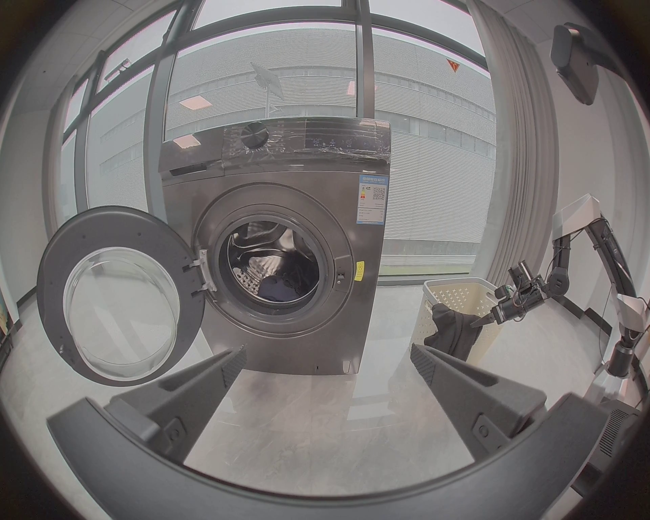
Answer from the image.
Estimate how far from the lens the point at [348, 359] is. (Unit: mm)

576 millimeters

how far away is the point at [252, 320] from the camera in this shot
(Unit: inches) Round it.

20 inches

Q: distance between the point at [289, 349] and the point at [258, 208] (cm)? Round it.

46 centimeters

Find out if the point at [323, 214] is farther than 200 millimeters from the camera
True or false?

True

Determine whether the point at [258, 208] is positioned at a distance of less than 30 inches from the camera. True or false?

True

